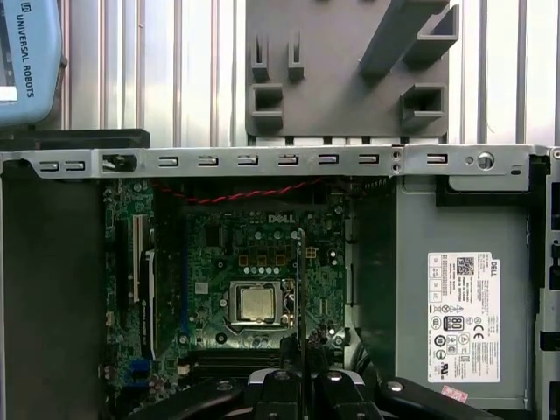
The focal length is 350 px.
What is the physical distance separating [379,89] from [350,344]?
0.262 metres

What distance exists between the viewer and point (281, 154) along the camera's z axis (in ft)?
0.624

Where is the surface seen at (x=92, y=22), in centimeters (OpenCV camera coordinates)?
(-19.7, -20.4, 36.3)

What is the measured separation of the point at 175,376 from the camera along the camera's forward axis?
351mm

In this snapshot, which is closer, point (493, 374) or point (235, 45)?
point (493, 374)

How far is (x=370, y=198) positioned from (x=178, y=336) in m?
0.235

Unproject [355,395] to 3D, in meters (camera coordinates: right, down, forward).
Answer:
(0.023, 0.054, 0.102)

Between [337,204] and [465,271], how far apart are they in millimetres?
157

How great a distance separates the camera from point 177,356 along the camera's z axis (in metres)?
0.351

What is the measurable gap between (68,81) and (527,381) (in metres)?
0.468

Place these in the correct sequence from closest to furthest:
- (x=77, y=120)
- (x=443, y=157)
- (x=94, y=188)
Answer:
(x=443, y=157)
(x=94, y=188)
(x=77, y=120)

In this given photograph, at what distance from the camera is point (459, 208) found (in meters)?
0.202

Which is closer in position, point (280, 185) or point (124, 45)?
point (280, 185)

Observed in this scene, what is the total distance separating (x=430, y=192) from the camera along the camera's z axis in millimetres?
202

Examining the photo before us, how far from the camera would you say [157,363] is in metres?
0.352

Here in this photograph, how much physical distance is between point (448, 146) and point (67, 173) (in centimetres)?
21.2

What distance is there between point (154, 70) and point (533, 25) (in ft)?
1.294

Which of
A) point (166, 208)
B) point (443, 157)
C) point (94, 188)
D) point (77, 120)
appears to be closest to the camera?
point (443, 157)

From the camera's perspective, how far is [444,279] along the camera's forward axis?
0.204 meters

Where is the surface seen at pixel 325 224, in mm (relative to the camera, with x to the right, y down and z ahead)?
(46, 10, 345)

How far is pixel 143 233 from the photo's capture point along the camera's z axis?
1.120ft

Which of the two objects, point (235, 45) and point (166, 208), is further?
point (235, 45)

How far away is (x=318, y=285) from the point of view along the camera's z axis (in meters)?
0.346
